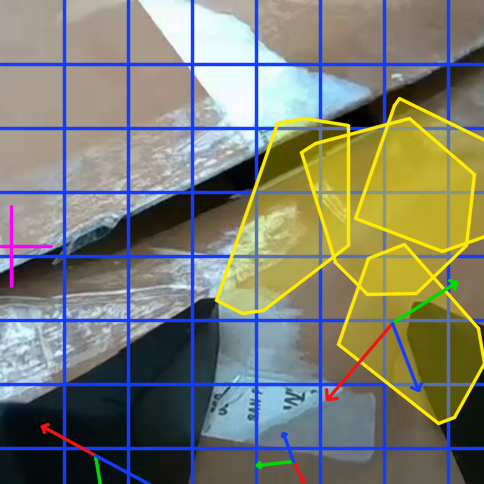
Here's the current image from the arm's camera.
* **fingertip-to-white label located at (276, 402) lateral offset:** left 0.008 meters
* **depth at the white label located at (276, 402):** 0.098 meters
